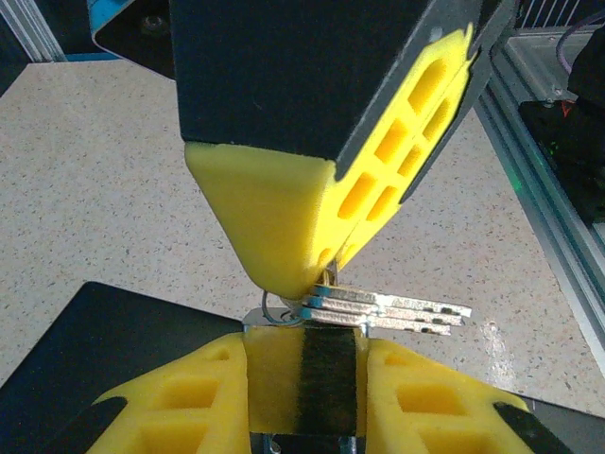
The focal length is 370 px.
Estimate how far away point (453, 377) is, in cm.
7.1
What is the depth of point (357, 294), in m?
0.083
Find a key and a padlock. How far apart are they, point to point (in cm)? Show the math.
Key: at (330, 280), depth ≈ 8.7 cm
Padlock: at (272, 371), depth ≈ 8.3 cm
Difference in the image plane ≈ 2.4 cm
Depth difference = 8.7 - 8.3 = 0.4 cm
Distance = sqrt(difference in the image plane^2 + depth difference^2) = sqrt(2.4^2 + 0.4^2) = 2.4 cm
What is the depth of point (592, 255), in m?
0.354
